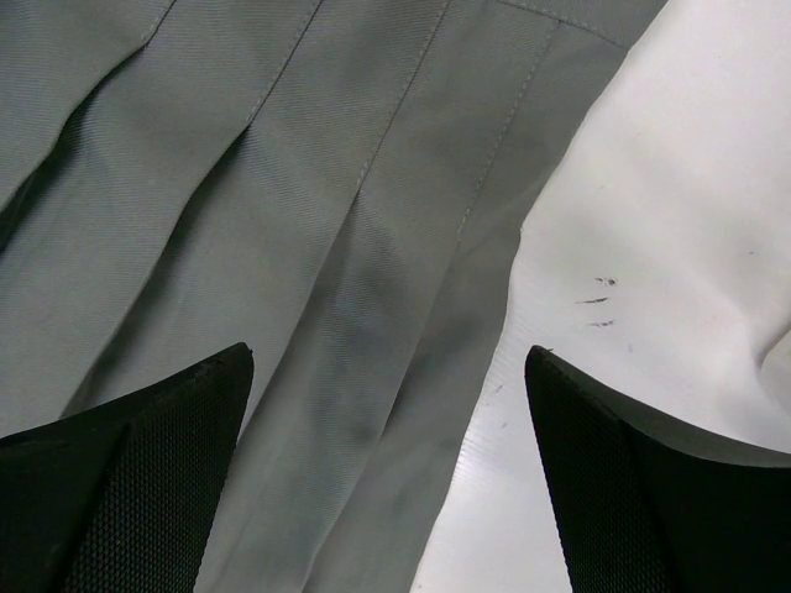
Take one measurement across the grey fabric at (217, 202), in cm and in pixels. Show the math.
True size: about 20.8 cm
Edge pixels: (62, 135), (500, 326)
Apparent size = sqrt((500 - 62)^2 + (326 - 135)^2) = 478 px
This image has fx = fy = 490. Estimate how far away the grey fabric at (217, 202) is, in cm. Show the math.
Depth = focal length * true size / apparent size = 490 * 20.8 / 478 = 21.3 cm
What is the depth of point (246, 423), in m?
0.25
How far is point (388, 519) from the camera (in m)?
0.28
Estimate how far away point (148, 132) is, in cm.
19.5
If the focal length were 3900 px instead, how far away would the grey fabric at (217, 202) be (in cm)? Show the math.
Depth = focal length * true size / apparent size = 3900 * 20.8 / 478 = 169.7 cm
